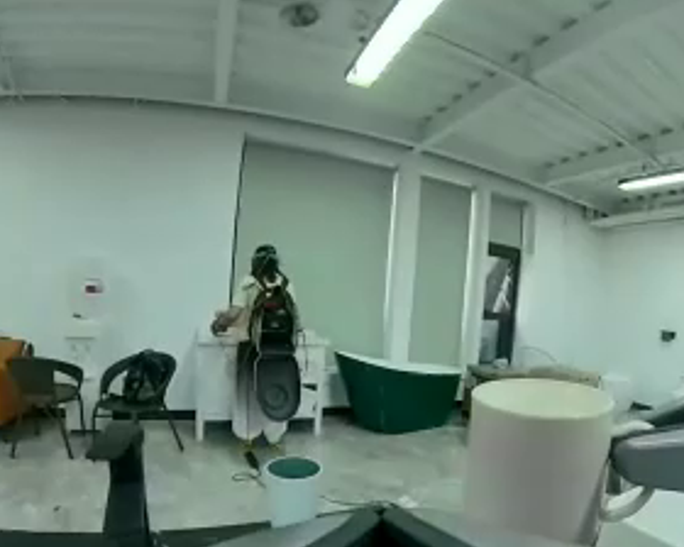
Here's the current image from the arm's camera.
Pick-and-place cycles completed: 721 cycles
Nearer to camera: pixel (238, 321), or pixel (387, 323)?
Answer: pixel (238, 321)
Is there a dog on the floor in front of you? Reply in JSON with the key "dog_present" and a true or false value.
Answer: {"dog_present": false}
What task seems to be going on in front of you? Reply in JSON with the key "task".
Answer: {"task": "a person wearing a backpack-like device is standing and working at a white table"}
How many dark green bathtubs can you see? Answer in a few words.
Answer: One bathtub.
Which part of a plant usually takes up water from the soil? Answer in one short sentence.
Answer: The roots usually take up water from the soil.
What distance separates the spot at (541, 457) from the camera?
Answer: The camera is 0.5 ft from the spot at (541, 457).
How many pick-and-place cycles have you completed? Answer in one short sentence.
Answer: I have completed 721 cycles.
